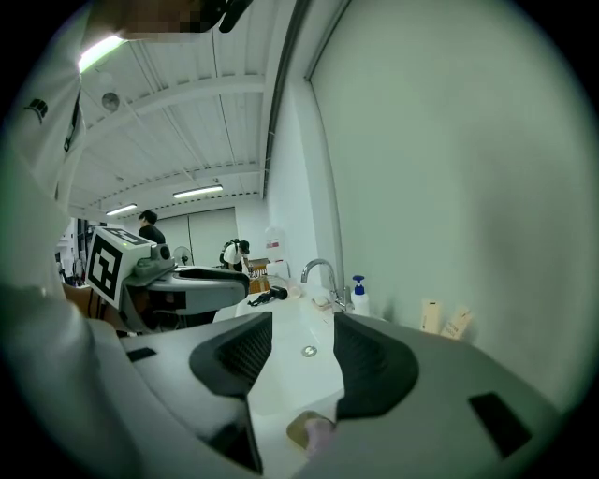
I'd like the distance from the camera to pixel (418,202). Answer: about 0.380 metres
If I'm looking through this camera, how far away is pixel (402,168)? Answer: about 0.411 metres
Depth estimate for pixel (403,146), please. Answer: about 0.380 metres
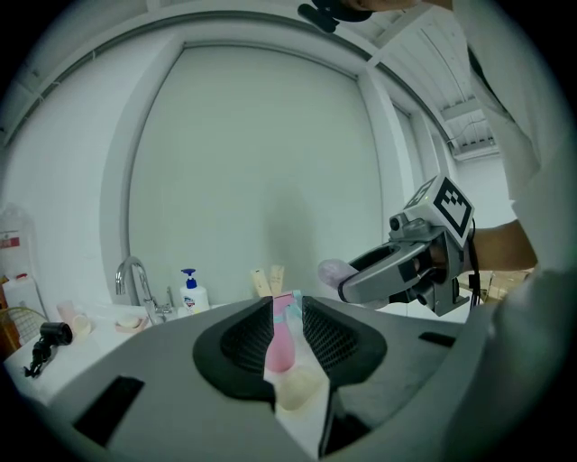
I'd like the distance from the camera to pixel (413,216). Answer: about 0.144 metres
If I'm looking through this camera, how far away is pixel (232,263)? Answer: about 0.587 metres
Depth estimate for pixel (322,109), please. Answer: about 0.745 metres
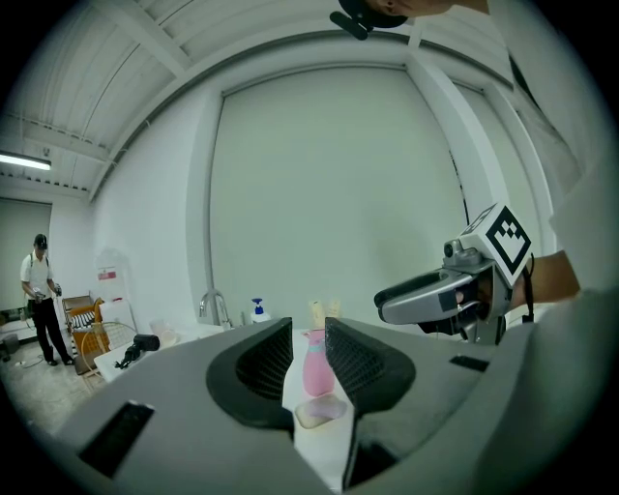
I'd like the distance from the camera to pixel (419,321). Answer: about 0.114 metres
If I'm looking through this camera, how far away is pixel (369,206)? Answer: about 0.675 metres
Depth estimate for pixel (376,321), please. Answer: about 0.649 metres
